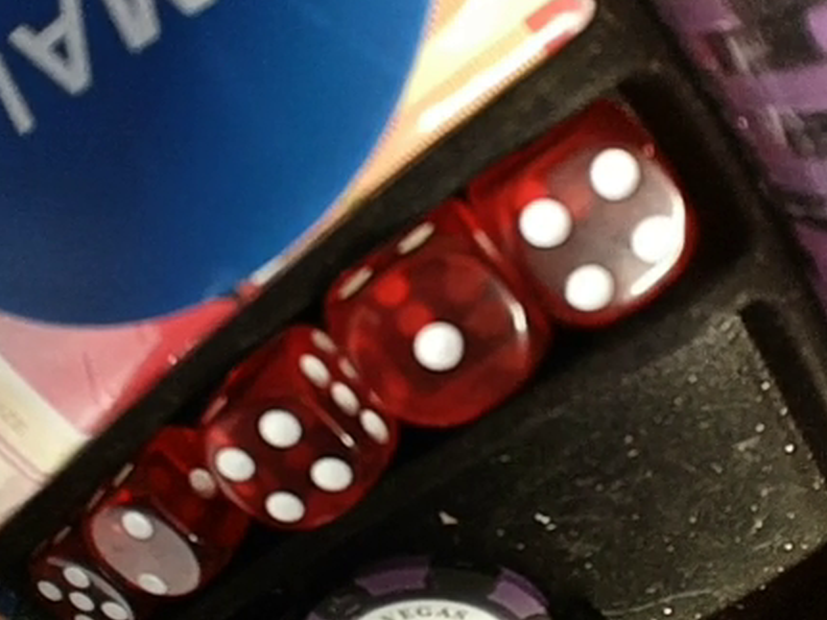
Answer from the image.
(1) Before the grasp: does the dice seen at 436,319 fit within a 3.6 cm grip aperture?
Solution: Yep.
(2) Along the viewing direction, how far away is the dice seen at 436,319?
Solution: 5.5 cm.
